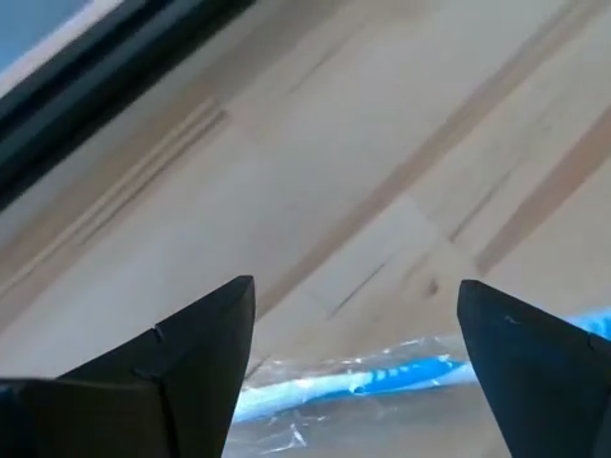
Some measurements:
**Question:** From this vantage point, how far off is the spot at <43, 336>? I need it in centimetres.
**Answer:** around 15 centimeters

**Question:** how far between the spot at <7, 350> and the spot at <208, 276>
I need it in centimetres.
**Answer:** around 8 centimeters

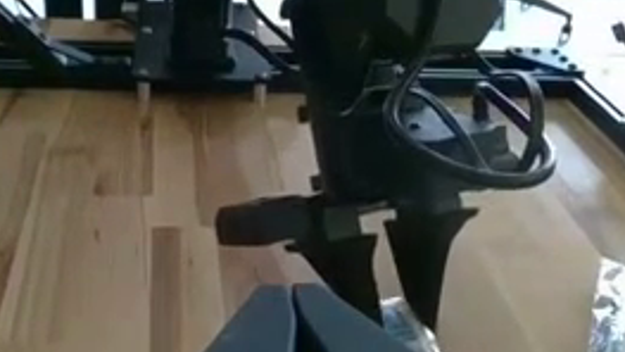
**Question:** From this vantage point, how far off is the spot at <131, 267>? I need it in centimetres.
**Answer:** around 48 centimeters

**Question:** how far between the spot at <243, 215> and the spot at <158, 191>
I need it in centimetres.
**Answer:** around 18 centimeters

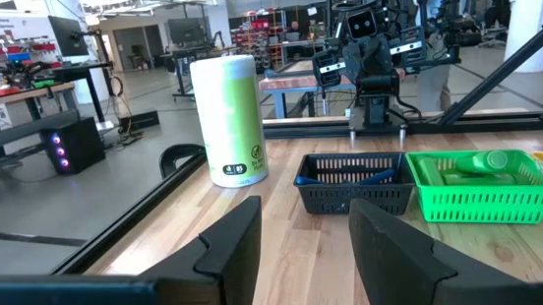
**Question:** From this vantage point, how far off is the spot at <136, 0>? I need it in centimetres.
**Answer:** around 427 centimeters

**Question:** how far between the spot at <317, 249> and the spot at <151, 253>
I need it in centimetres.
**Answer:** around 22 centimeters

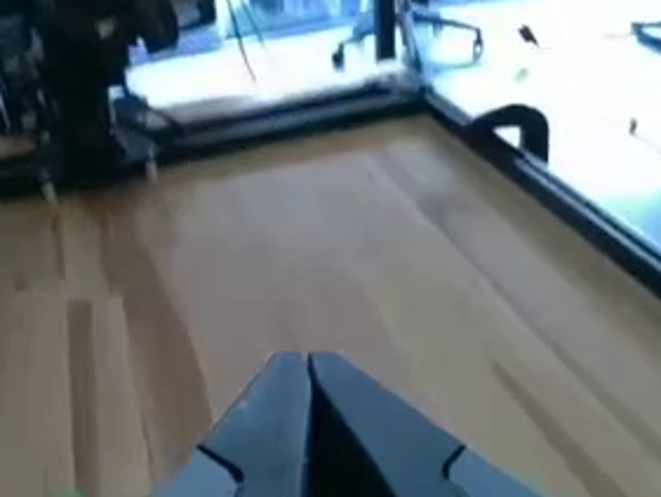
**Question:** From this vantage point, how far off is the spot at <443, 57>? I need it in centimetres.
**Answer:** around 354 centimeters

**Question:** how far between the spot at <386, 168> and the spot at <62, 57>
I need it in centimetres.
**Answer:** around 33 centimeters

